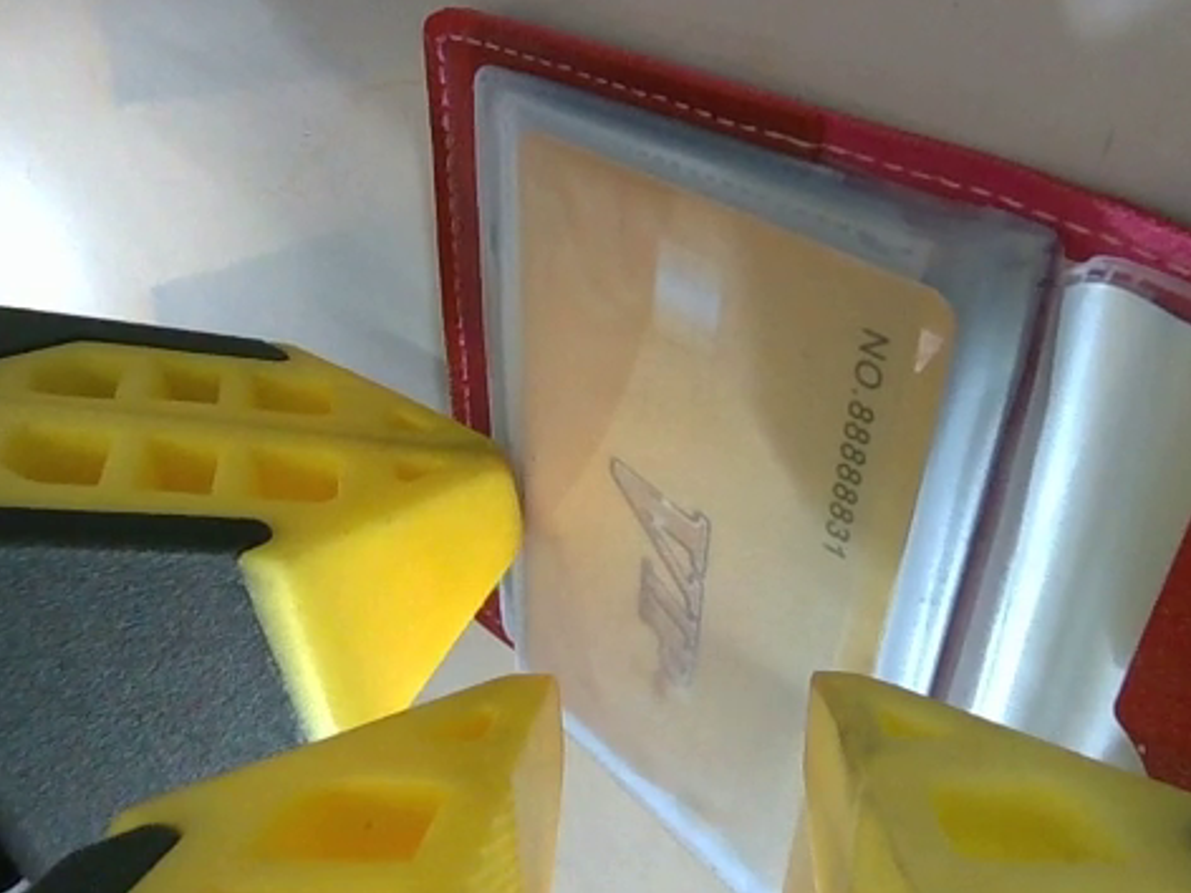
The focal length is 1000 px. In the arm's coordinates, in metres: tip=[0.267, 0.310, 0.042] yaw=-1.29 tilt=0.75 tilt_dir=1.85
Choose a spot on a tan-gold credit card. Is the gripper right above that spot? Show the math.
Tan-gold credit card: pixel (722, 387)
Spot straight below the gripper: (792, 636)
Error right in the image ≈ -0.011 m
Error up in the image ≈ 0.026 m
Image right, in the arm's axes = (cos(yaw), sin(yaw)) = (cos(-1.29), sin(-1.29)) = (0.277, -0.961)
Image up, in the arm's axes = (-sin(yaw), cos(yaw)) = (0.961, 0.277)
Move = error right × image right + error up × image up = -0.011 × (0.277, -0.961) + 0.026 × (0.961, 0.277) = (0.022, 0.018) m
Goal = tip + move = (0.267, 0.310) + (0.022, 0.018) = (0.289, 0.328) m
Length of the move = √(0.022² + 0.018²) = 0.028 m
Lined up (within 0.02 m)? 0.028 ≥ 0.02, so no
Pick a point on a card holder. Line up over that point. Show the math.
Card holder: pixel (1161, 324)
Spot straight below the gripper: (792, 636)
Error right in the image ≈ 0.027 m
Error up in the image ≈ 0.042 m
Image right, in the arm's axes = (cos(yaw), sin(yaw)) = (cos(-1.29), sin(-1.29)) = (0.277, -0.961)
Image up, in the arm's axes = (-sin(yaw), cos(yaw)) = (0.961, 0.277)
Move = error right × image right + error up × image up = 0.027 × (0.277, -0.961) + 0.042 × (0.961, 0.277) = (0.048, -0.014) m
Goal = tip + move = (0.267, 0.310) + (0.048, -0.014) = (0.315, 0.296) m
Length of the move = √(0.048² + (-0.014)²) = 0.050 m
Lined up already (within 0.02 m)? 0.050 ≥ 0.02, so no
